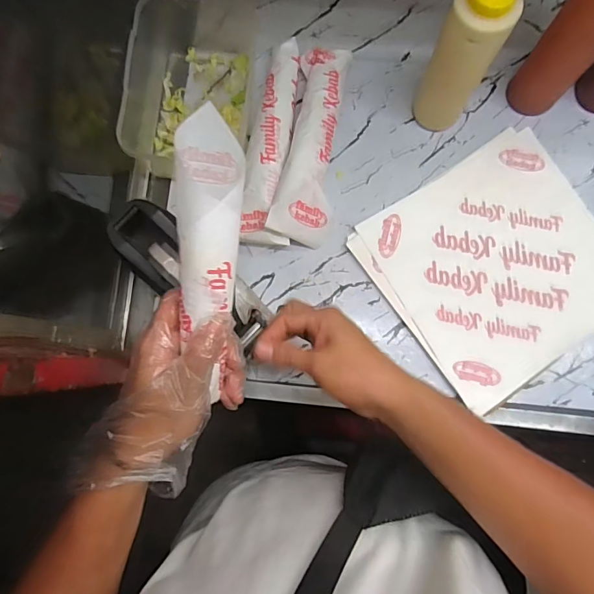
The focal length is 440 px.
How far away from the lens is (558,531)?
1.010 feet

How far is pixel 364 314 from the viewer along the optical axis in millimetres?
522

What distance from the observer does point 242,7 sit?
56.8 cm

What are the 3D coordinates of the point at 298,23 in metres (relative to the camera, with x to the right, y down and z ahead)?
(0.002, -0.352, 0.565)

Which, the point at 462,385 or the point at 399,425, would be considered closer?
the point at 399,425

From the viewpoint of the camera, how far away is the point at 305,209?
500 mm

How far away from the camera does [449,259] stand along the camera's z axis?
52.0 centimetres

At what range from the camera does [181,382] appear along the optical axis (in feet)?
1.040

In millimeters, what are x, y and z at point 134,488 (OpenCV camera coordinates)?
(-126, 148, 341)

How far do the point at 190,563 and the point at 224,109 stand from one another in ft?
1.606

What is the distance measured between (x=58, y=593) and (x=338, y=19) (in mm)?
659

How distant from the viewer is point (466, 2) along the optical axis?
0.378m

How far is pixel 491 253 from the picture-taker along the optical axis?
20.42 inches

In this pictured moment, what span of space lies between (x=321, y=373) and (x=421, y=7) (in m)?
0.495

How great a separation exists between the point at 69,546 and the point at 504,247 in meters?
0.514

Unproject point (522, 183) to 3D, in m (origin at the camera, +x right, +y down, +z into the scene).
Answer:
(0.268, -0.134, 0.523)

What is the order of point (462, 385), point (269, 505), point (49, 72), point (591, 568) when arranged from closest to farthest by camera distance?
1. point (591, 568)
2. point (269, 505)
3. point (462, 385)
4. point (49, 72)

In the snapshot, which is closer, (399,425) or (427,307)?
(399,425)

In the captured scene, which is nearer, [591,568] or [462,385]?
[591,568]

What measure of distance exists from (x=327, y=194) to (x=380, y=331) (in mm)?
180

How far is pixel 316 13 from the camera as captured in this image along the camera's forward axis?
56.6cm

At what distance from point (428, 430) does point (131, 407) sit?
229mm

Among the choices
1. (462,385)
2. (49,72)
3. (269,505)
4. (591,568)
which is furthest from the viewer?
(49,72)
